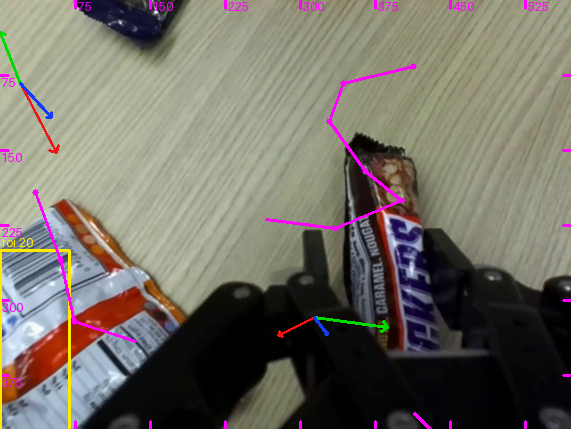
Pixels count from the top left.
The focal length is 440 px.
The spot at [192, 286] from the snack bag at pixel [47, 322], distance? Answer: 5.8 centimetres
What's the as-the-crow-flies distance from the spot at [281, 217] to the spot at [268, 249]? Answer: The distance is about 1.7 centimetres.
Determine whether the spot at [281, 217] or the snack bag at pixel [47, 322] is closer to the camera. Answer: That would be the snack bag at pixel [47, 322].
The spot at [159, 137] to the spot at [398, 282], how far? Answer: Best guess: 13.7 centimetres.
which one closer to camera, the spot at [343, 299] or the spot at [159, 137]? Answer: That would be the spot at [343, 299].
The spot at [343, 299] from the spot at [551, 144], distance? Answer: 12.3 centimetres
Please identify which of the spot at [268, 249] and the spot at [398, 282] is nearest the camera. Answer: The spot at [398, 282] is nearer.
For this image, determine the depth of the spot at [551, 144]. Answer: I'd estimate 20.4 centimetres.
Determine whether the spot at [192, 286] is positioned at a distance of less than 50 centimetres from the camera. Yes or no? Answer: yes
